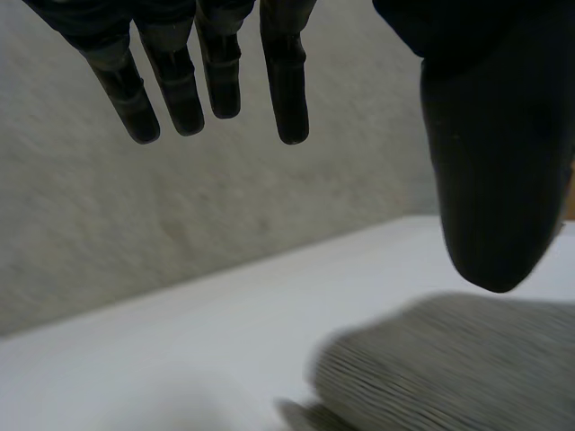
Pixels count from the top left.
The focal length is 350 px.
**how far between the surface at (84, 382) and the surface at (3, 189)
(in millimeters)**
Roughly 341 mm.

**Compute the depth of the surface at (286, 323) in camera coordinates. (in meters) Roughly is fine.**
Roughly 0.42 m.

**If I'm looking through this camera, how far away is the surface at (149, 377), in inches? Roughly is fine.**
Roughly 14 in.

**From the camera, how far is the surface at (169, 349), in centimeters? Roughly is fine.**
Roughly 40 cm.

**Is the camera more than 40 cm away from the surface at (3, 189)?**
Yes.

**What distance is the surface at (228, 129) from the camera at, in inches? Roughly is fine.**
Roughly 27 in.

